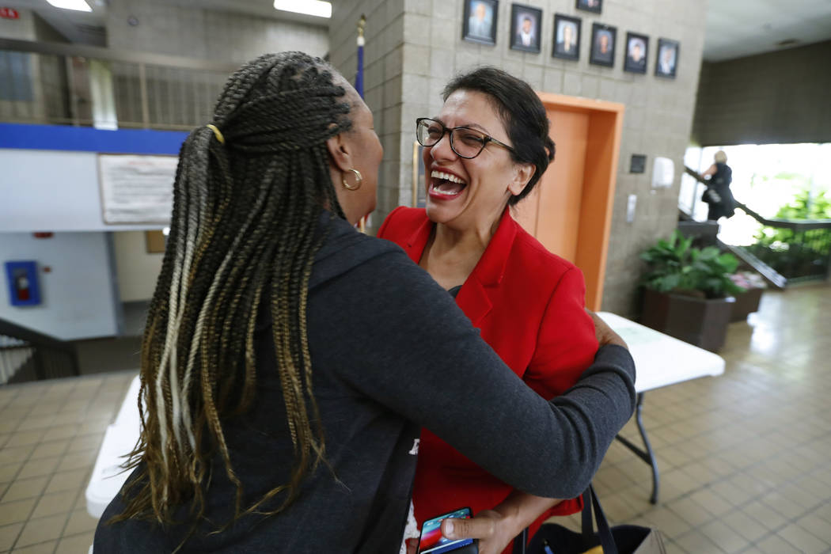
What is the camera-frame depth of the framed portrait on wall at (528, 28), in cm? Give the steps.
Edge pixels: (527, 5), (524, 52)
Real span parallel to the image plane ≈ 36.9 cm
Span in the image = √((527 − 524)² + (52 − 5)²) = 47 px
Focal length ≈ 460 px
Depth = focal length × real span ÷ span in the image = 460 × 36.9 ÷ 47 = 361.1 cm
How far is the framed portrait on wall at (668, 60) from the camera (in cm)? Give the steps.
Edge pixels: (670, 39), (665, 78)
Real span parallel to the image plane ≈ 37.0 cm
Span in the image = √((670 − 665)² + (78 − 39)²) = 39 px
Depth = focal length × real span ÷ span in the image = 460 × 37.0 ÷ 39 = 436.4 cm
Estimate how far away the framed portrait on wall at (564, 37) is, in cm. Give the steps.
Edge pixels: (568, 15), (565, 60)
Real span parallel to the image plane ≈ 37.0 cm
Span in the image = √((568 − 565)² + (60 − 15)²) = 45 px
Depth = focal length × real span ÷ span in the image = 460 × 37.0 ÷ 45 = 378.2 cm
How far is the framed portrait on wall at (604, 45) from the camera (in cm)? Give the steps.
Edge pixels: (605, 24), (601, 66)
Real span parallel to the image plane ≈ 36.3 cm
Span in the image = √((605 − 601)² + (66 − 24)²) = 42 px
Depth = focal length × real span ÷ span in the image = 460 × 36.3 ÷ 42 = 397.6 cm
